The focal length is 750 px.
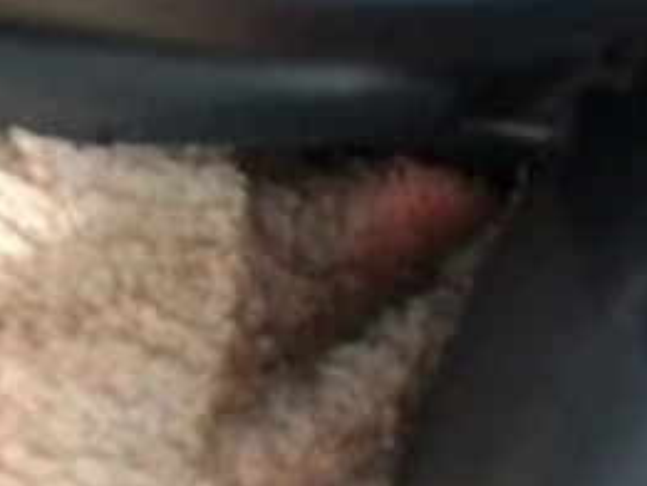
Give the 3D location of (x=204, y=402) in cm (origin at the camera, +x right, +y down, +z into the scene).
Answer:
(-1.0, 1.3, 6.2)

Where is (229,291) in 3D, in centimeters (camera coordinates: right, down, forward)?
(-0.8, 0.4, 6.2)

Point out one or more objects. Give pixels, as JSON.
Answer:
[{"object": "cloth", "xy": [16, 402]}]

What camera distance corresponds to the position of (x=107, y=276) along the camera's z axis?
0.064 m

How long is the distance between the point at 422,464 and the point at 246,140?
30mm

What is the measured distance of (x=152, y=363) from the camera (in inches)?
2.45

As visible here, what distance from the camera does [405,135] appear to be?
0.063m

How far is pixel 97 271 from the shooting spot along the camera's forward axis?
0.064m

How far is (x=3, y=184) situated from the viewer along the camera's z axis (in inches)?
2.55

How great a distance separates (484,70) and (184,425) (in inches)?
1.42

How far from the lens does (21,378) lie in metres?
0.065

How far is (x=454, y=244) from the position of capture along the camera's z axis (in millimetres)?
65

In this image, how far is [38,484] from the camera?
6.4 cm

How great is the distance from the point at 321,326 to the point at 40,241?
2.4cm
